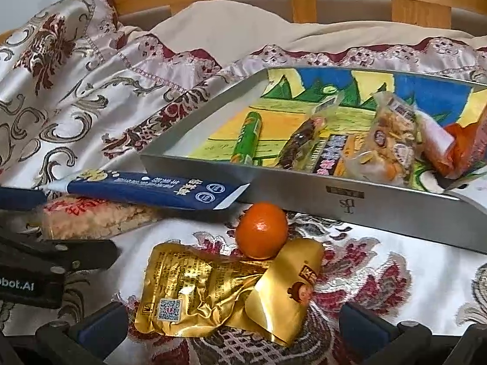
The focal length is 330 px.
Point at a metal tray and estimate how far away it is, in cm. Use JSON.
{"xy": [317, 186], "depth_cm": 19.3}
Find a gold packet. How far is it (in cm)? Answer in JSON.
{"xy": [221, 296], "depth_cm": 17.9}
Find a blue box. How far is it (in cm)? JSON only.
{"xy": [151, 191], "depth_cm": 21.4}
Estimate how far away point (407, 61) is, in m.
0.386
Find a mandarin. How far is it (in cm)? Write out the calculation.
Location: (262, 230)
Endpoints: (250, 258), (274, 204)
Apparent size = sqrt((274 - 250)^2 + (258 - 204)^2) = 59 px
Real size ≈ 3.4 cm
Depth = focal length * real size / apparent size = 330 * 3.4 / 59 = 19.0 cm
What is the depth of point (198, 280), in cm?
18.9
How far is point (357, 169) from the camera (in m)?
0.187
